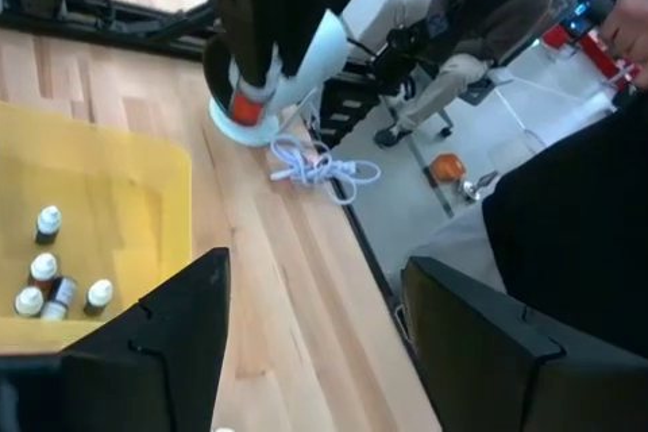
### Quick check: fingertips to the yellow tray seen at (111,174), along the approach axis, how far?
A. 33.5cm
B. 20.2cm
C. 12.2cm
A

### how far sideways is the yellow tray from the tool tip
A. 18.8cm right
B. 18.8cm left
B

